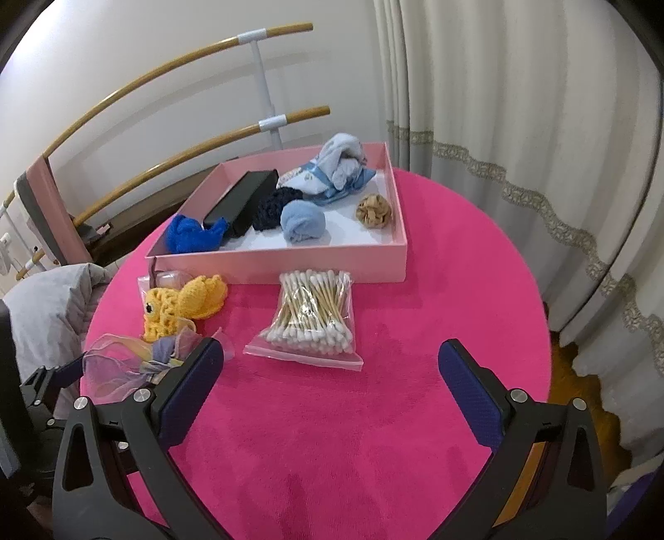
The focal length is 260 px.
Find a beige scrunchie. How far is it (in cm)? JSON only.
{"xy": [374, 210], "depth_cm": 26.9}
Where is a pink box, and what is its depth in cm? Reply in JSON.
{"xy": [369, 263], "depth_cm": 21.9}
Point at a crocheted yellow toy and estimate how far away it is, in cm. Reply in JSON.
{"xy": [169, 308], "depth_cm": 20.8}
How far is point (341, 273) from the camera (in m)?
0.221
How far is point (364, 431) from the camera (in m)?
0.152
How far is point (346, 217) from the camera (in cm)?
31.0
